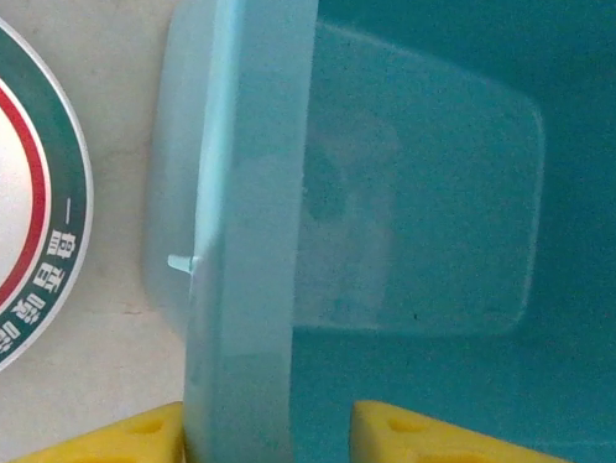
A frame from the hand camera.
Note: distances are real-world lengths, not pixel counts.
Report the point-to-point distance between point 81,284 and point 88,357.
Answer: About 1.4 inches
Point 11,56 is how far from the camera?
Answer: About 7.8 inches
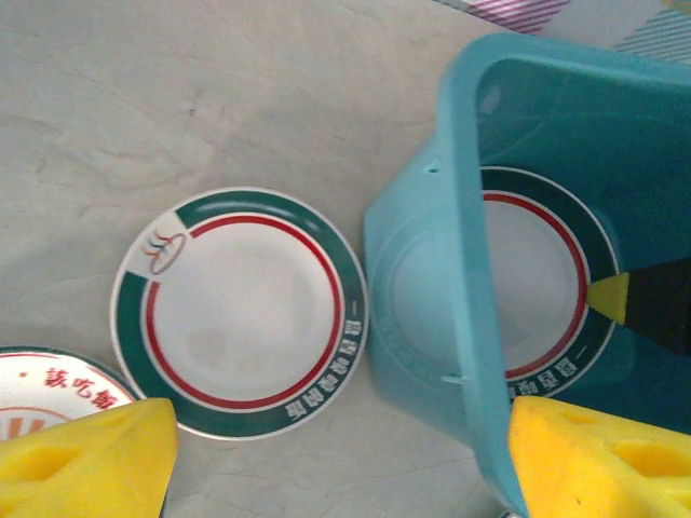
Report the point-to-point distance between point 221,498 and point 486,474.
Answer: About 8.2 inches
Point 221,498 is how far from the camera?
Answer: About 11.6 inches
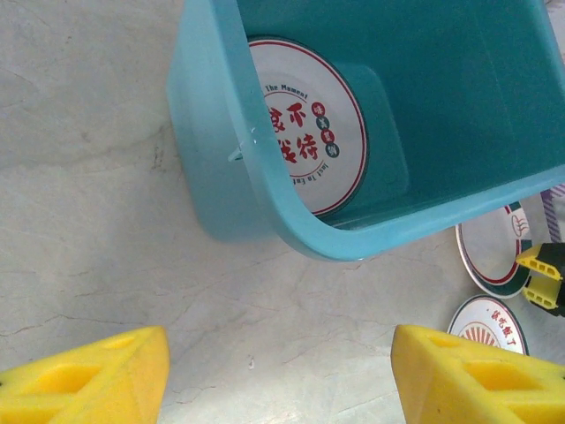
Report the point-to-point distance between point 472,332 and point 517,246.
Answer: About 6.9 inches
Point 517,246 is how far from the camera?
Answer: About 21.0 inches
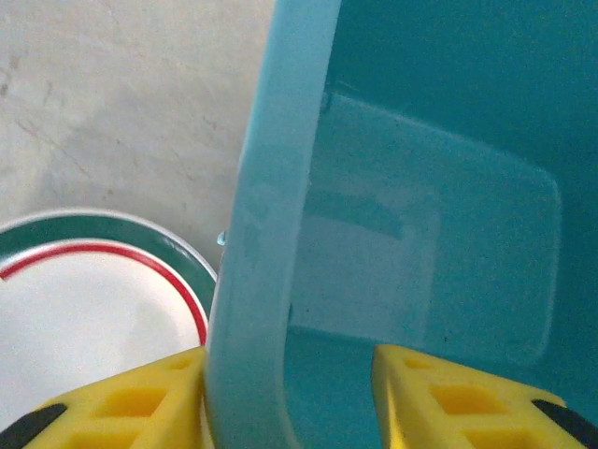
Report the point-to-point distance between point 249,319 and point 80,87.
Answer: About 9.1 inches
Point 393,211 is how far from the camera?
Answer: About 10.6 inches
